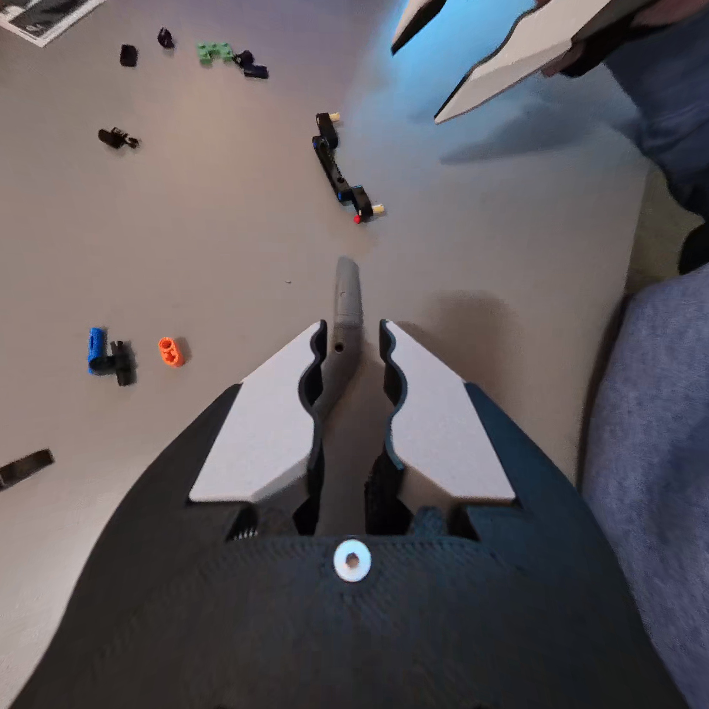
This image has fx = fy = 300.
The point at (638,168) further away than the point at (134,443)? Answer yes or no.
Yes
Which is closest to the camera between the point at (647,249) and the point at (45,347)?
The point at (45,347)
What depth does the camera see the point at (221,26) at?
Approx. 22.6 cm
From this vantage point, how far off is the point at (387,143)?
Approx. 21.9 cm
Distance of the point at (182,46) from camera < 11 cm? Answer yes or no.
No
